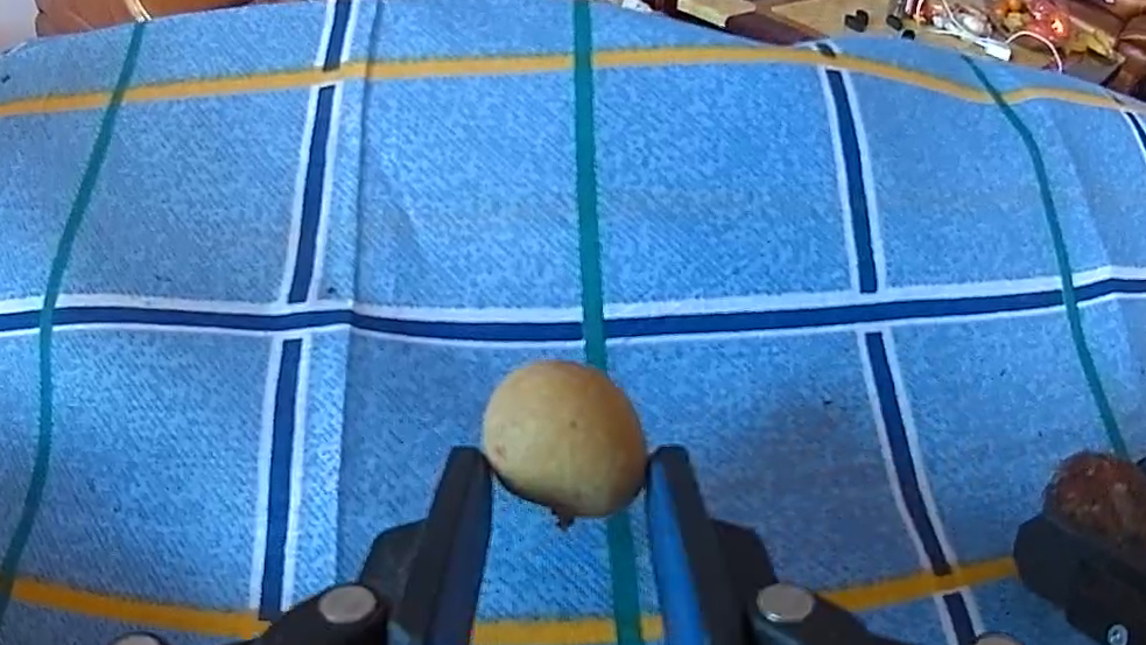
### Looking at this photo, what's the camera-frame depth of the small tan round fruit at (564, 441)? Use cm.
Depth: 11.0 centimetres.

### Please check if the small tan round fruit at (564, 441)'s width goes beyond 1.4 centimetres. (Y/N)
Y

